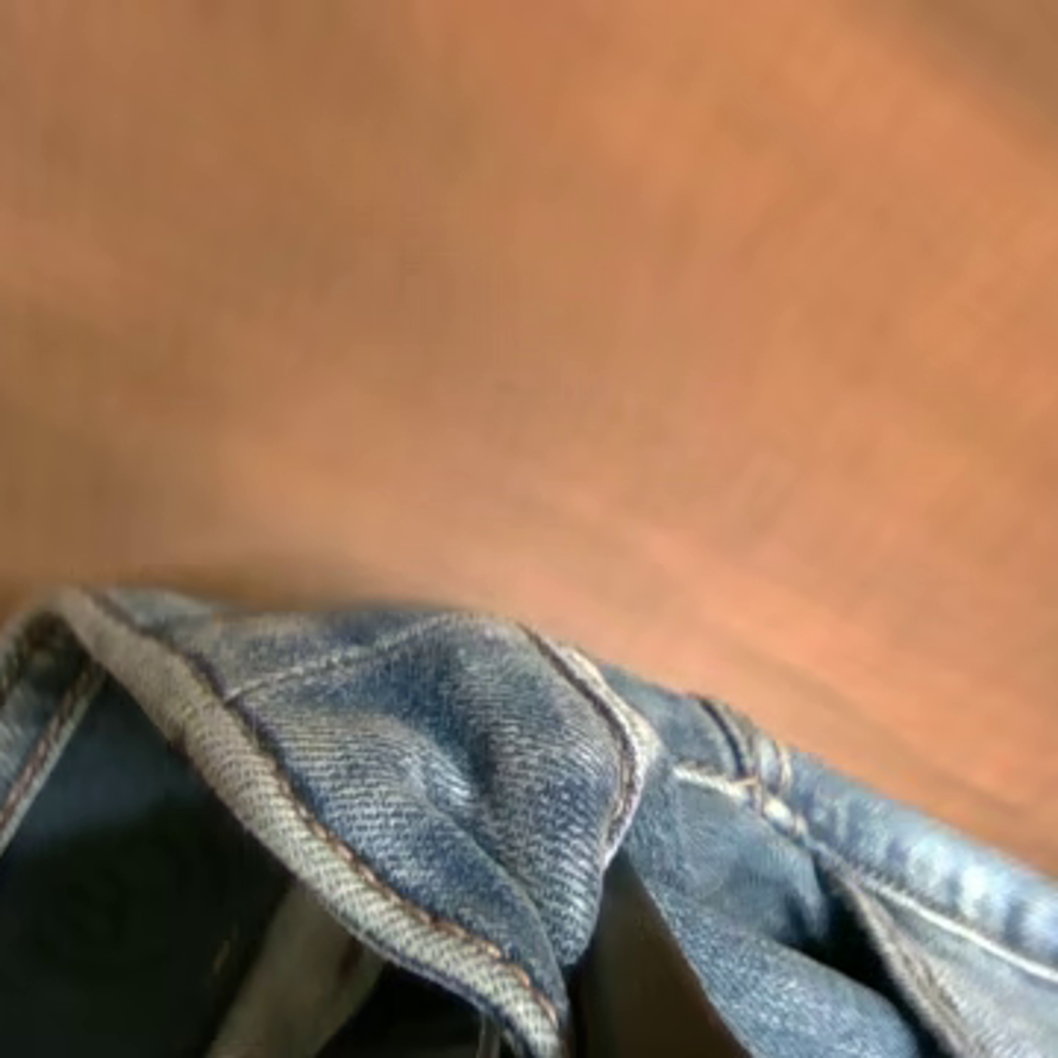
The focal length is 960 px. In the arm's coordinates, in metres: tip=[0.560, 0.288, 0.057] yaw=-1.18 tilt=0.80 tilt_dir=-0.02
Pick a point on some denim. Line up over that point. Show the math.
Denim: at (871, 938)
Where the gripper would land: (393, 839)
Gap right in the image ≈ 0.080 m
Gap up in the image ≈ -0.017 m
Image right, in the arm's axes = (cos(yaw), sin(yaw)) = (cos(-1.18), sin(-1.18)) = (0.381, -0.925)
Image up, in the arm's axes = (-sin(yaw), cos(yaw)) = (0.925, 0.381)
Move = gap right * image right + gap up * image up = 0.080 * (0.381, -0.925) + (-0.017) * (0.925, 0.381) = (0.015, -0.080) m
Target = tip + move = (0.560, 0.288) + (0.015, -0.080) = (0.575, 0.208) m
Distance to move = sqrt(0.015^2 + (-0.080)^2) = 0.081 m
Already lined up (within 0.02 m)? 0.081 >= 0.02, so no
